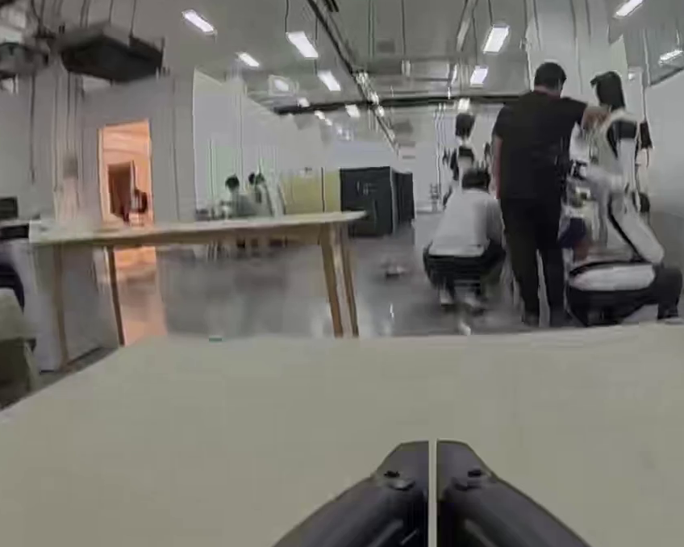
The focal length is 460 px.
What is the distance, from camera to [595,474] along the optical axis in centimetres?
48.6

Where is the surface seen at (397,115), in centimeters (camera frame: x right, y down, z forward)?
(91.8, -277.4, 771.2)

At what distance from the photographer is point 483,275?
9.884ft

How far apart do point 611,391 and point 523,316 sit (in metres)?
2.161

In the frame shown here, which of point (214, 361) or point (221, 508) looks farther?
point (214, 361)

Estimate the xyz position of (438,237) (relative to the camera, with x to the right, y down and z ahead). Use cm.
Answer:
(65.7, -24.5, 308.3)

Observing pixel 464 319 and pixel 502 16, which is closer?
pixel 464 319

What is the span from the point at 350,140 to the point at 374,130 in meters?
0.463

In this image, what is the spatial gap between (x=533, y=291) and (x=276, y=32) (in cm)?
670.9

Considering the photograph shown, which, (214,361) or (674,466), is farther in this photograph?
(214,361)

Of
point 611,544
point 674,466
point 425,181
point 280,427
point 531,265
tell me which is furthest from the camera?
point 425,181

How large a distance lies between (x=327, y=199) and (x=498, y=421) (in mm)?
7289

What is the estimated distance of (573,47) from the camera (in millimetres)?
5087

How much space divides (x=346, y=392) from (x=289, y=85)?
7.988 m

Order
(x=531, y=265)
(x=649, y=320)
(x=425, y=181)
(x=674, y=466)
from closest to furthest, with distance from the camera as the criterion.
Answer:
(x=674, y=466), (x=649, y=320), (x=531, y=265), (x=425, y=181)

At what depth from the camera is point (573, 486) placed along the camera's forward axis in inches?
18.75

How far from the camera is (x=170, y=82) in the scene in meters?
6.745

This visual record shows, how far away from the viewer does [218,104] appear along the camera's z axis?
7223 mm

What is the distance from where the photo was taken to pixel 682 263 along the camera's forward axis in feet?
9.906

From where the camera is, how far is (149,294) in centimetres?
492.2

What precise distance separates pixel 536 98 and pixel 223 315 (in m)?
2.886

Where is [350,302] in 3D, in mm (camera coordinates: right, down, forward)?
(47, 166, 2663)

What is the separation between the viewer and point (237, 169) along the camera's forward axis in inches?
300.70
